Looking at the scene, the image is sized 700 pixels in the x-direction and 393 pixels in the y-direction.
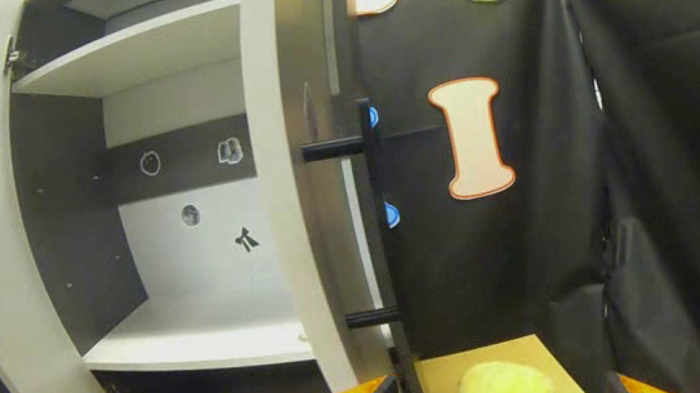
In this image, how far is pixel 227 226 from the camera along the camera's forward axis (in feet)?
2.33

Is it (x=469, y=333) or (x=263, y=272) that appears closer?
(x=263, y=272)

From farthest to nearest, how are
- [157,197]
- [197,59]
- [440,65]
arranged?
[440,65]
[157,197]
[197,59]

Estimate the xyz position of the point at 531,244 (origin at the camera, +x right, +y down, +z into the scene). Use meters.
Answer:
(0.457, 0.140, 0.970)

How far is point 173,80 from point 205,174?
20.2 cm

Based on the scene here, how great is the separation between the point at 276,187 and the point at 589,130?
946 mm

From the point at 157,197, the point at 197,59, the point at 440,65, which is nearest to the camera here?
the point at 197,59

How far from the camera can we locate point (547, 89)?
918mm

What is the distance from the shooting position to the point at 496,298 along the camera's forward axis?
0.97 m

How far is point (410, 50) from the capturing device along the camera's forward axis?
2.988 ft

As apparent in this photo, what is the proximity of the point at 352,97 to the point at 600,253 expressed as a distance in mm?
847

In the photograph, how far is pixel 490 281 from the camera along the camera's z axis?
0.96 m

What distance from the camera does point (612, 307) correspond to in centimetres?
85.4

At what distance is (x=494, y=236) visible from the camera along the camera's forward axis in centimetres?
95.4

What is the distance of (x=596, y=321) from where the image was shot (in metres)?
0.89

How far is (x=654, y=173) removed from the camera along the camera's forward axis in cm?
69.0

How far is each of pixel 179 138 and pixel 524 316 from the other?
0.94 m

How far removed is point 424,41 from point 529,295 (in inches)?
30.66

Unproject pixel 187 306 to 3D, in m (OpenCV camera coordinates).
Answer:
(-0.319, 0.216, 0.711)

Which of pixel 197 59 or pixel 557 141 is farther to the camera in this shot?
pixel 557 141

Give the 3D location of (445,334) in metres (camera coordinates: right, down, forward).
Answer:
(0.222, 0.395, 0.970)

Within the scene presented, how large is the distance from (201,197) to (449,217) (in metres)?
0.56

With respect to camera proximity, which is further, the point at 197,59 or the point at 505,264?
the point at 505,264
